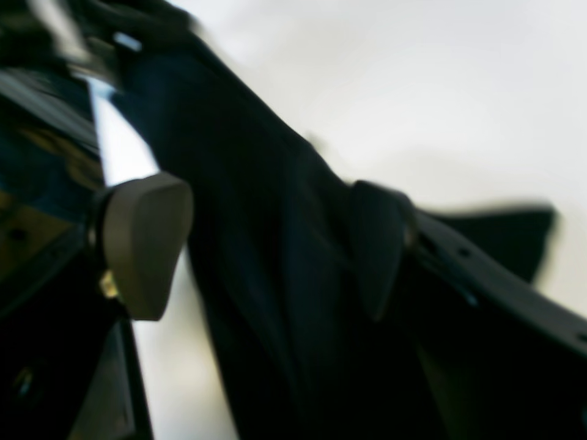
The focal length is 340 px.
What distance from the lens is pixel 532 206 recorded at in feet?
0.695

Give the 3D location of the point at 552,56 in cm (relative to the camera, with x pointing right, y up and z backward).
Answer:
(17.3, 11.0, -24.1)

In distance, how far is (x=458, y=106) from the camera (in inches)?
10.00

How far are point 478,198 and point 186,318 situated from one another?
0.220 meters

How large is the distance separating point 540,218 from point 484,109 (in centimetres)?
8.6

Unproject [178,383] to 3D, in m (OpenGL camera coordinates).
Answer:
(-0.085, -0.120, -0.238)

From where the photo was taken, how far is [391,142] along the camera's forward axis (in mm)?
261

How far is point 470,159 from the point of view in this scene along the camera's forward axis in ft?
0.774

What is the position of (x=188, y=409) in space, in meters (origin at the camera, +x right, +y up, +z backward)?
(-0.075, -0.134, -0.231)

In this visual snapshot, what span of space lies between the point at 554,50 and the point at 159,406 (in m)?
0.372

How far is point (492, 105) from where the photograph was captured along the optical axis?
9.67 inches

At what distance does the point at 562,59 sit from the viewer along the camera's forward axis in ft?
0.780

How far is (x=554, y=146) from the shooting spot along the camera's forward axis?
22.1 centimetres

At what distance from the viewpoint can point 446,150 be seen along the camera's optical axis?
0.244 meters

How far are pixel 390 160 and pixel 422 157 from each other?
0.069 ft

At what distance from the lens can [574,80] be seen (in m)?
0.231
